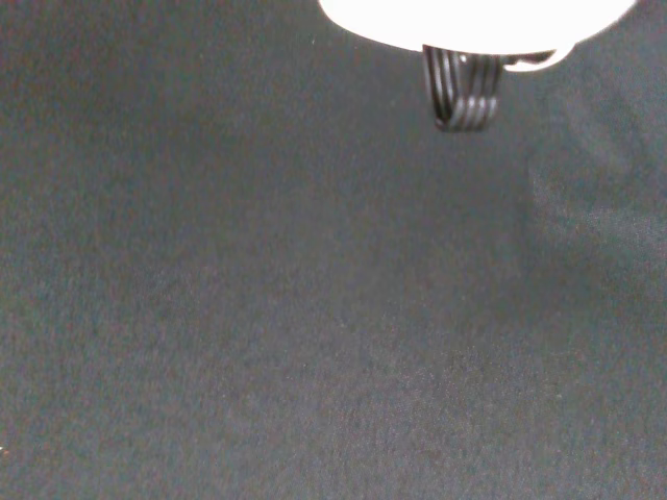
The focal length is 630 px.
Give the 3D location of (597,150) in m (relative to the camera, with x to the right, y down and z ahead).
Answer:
(0.091, -0.035, 0.223)

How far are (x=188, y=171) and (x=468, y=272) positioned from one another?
0.107 metres

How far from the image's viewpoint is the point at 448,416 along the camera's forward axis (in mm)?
231

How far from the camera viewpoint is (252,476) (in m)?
0.235

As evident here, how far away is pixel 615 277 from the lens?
226mm

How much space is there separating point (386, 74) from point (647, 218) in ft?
0.341

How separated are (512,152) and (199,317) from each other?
126 millimetres

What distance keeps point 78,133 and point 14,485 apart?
0.436ft

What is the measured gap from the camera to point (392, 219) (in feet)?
0.746

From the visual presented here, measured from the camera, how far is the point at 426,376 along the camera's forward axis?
23.0 centimetres

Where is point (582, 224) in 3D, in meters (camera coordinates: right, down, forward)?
(0.086, -0.009, 0.225)

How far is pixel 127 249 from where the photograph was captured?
23.2 cm

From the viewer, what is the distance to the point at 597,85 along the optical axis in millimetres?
222

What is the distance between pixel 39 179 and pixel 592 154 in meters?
0.196

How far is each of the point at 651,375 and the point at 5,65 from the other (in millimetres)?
255

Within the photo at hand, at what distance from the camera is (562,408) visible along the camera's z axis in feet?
0.751

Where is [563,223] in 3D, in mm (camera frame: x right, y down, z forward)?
(80, -10, 225)

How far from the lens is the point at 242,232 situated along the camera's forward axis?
23.0 centimetres
